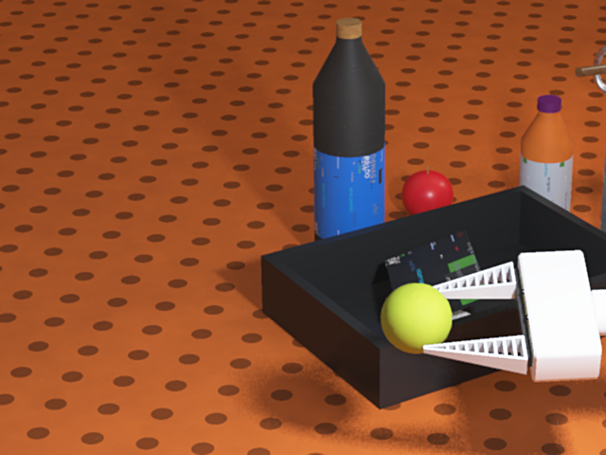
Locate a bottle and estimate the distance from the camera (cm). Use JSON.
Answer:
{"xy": [348, 136], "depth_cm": 214.0}

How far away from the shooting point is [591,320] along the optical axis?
169.4cm

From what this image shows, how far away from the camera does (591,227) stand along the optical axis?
7.058ft

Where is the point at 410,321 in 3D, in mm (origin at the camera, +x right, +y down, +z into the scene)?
(102, 89, 1698)

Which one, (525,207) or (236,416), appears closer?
(236,416)

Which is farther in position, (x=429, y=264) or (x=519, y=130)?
(x=519, y=130)

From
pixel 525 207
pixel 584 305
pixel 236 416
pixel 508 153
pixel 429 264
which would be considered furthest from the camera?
pixel 508 153

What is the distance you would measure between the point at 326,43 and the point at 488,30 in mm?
278

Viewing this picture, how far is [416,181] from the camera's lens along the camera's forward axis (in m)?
2.324

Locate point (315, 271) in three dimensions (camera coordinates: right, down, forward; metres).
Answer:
(0.015, 0.052, 2.130)

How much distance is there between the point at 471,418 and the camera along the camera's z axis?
6.257ft

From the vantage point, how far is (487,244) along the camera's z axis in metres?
2.254

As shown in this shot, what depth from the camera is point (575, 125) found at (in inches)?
103.84

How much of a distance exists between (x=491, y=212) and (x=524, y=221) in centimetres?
4.9

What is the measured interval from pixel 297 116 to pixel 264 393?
0.807 meters

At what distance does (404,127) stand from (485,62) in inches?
12.07

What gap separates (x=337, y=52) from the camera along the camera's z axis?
2125 millimetres

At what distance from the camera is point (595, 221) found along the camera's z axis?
234.2 centimetres
